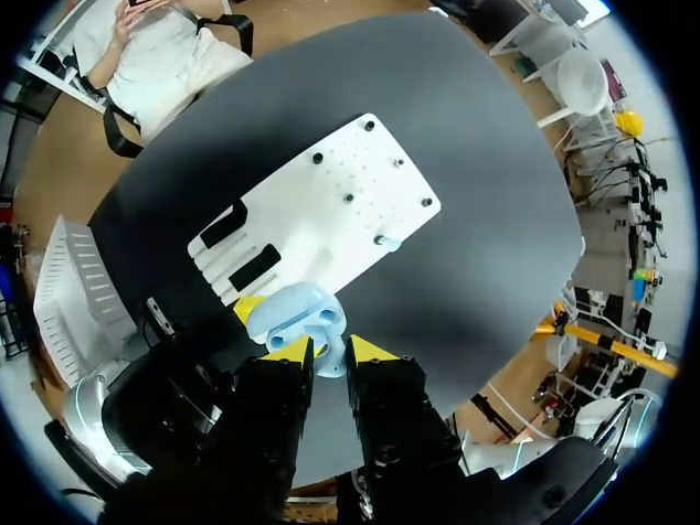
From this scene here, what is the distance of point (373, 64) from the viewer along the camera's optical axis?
0.856 feet

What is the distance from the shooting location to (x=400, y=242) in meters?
0.255

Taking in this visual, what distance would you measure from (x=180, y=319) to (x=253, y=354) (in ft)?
0.379

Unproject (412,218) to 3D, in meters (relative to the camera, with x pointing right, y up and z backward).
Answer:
(0.078, 0.054, -0.283)

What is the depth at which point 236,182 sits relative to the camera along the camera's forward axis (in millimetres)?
252

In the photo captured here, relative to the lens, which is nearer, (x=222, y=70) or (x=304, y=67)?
(x=304, y=67)

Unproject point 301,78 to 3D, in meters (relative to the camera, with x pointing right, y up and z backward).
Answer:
(-0.064, 0.259, -0.249)

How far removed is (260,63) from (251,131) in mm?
132

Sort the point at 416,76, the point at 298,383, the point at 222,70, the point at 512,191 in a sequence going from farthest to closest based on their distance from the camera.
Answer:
1. the point at 222,70
2. the point at 512,191
3. the point at 416,76
4. the point at 298,383

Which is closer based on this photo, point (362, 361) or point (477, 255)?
point (362, 361)

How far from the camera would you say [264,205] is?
0.254 m

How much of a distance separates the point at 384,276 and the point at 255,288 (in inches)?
6.22

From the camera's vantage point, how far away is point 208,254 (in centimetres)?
24.7

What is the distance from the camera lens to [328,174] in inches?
10.31

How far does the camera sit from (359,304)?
0.945 ft

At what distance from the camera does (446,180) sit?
293 mm

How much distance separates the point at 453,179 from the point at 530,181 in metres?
0.199

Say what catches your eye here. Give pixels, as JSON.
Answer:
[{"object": "earbud", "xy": [327, 360]}]
